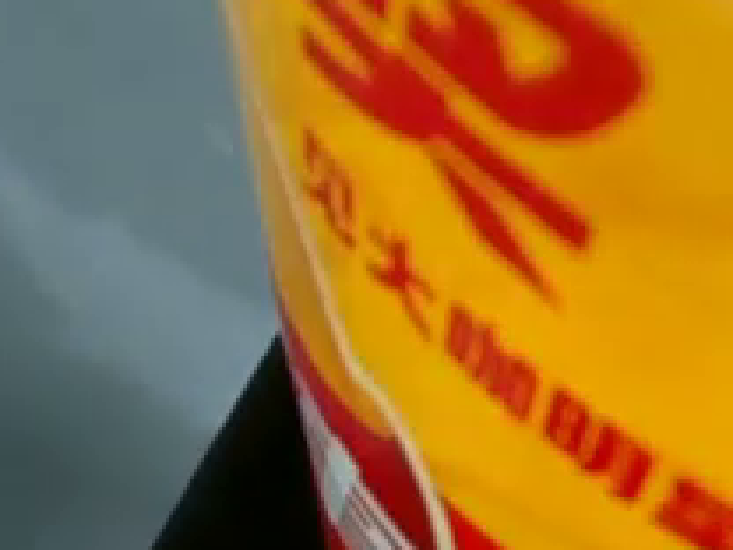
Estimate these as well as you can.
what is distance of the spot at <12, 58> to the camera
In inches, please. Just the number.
10.2
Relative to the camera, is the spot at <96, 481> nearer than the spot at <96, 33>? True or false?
true
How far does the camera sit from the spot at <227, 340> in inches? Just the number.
9.4
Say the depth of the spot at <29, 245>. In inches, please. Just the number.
9.5
